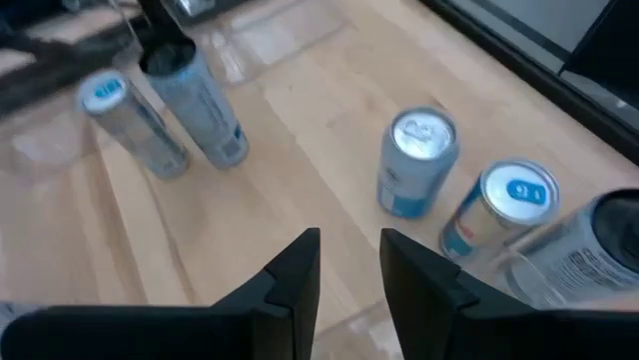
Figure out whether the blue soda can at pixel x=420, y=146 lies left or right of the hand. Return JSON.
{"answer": "right"}
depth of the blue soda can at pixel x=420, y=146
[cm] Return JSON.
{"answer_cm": 25.9}
